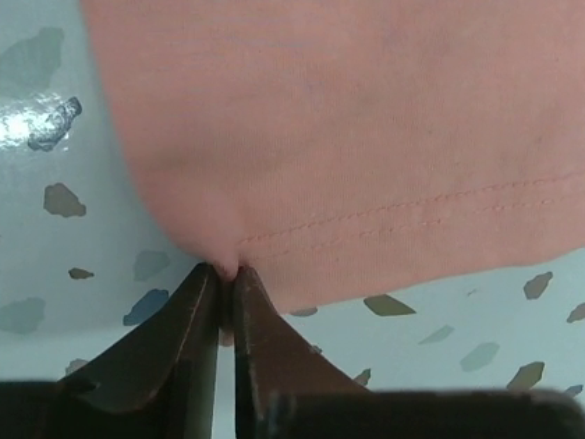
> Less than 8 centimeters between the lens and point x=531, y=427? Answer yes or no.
yes
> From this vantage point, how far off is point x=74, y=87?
11.7 centimeters
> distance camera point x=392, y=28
12.5 centimeters
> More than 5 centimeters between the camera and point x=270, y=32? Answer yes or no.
yes
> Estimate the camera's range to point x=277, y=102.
12.7 centimeters
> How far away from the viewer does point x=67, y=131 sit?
12.2 centimeters
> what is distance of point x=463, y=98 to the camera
13.9 centimeters
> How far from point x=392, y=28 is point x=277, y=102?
3.1 centimeters
